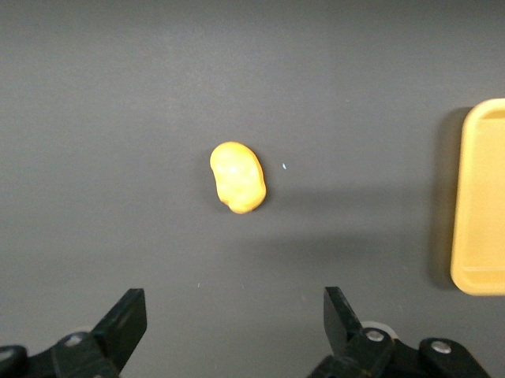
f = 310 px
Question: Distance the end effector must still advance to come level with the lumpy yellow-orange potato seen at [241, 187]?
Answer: Approximately 21.8 cm.

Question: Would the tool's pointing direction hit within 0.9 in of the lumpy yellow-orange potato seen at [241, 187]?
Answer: no

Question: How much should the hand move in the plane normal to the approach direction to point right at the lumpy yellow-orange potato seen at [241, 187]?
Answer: Left by 0.7 cm, up by 5.0 cm.

